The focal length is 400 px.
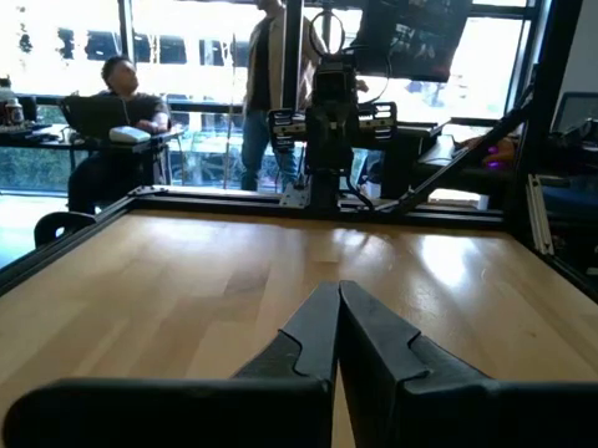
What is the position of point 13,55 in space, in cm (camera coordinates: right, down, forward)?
(-213.6, -126.2, 301.7)

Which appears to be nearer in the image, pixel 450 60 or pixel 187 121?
pixel 450 60

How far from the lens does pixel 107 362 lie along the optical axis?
1.187 feet

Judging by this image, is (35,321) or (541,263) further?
(541,263)

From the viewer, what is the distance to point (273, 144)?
23.28 inches

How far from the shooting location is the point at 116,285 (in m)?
0.497

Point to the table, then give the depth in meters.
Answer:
[187, 286], 0.502 meters

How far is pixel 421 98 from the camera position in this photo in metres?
3.201

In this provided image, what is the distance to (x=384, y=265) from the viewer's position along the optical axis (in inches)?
23.22

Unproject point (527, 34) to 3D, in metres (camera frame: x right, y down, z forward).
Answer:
(1.716, -1.426, 2.999)

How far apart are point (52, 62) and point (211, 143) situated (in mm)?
1309

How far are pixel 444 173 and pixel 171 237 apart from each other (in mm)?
494

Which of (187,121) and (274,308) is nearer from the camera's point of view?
(274,308)

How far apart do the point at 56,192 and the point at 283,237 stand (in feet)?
12.009

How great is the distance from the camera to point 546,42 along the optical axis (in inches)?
25.21

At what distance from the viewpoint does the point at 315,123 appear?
0.556m

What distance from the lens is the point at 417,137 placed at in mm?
1048

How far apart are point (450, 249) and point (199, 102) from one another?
116.57 inches
